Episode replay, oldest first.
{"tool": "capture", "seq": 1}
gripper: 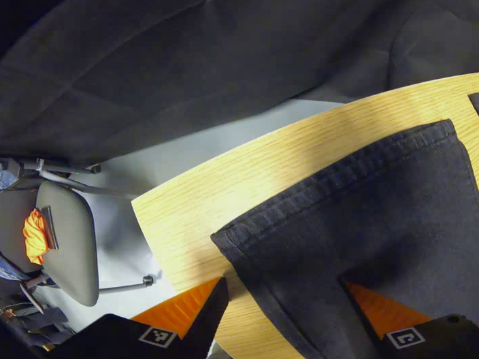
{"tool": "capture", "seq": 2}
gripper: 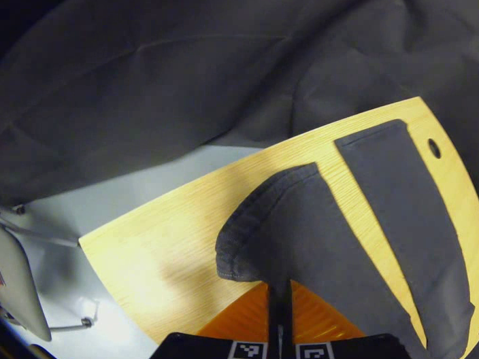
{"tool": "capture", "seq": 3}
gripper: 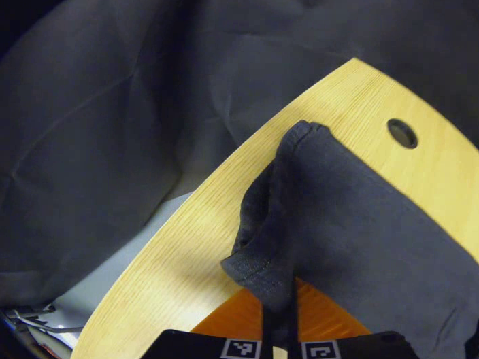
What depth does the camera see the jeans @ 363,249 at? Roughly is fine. 181 millimeters
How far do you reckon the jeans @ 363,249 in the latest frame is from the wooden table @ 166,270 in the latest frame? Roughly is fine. 194 millimeters
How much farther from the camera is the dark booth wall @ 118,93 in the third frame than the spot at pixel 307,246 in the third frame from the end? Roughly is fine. 281 millimeters
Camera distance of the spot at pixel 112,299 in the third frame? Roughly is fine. 164 millimeters
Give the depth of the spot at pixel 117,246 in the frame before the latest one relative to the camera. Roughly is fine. 194 millimeters
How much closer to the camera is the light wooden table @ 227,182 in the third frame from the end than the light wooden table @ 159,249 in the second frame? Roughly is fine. 46 millimeters
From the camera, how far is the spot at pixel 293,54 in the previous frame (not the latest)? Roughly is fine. 547 millimeters
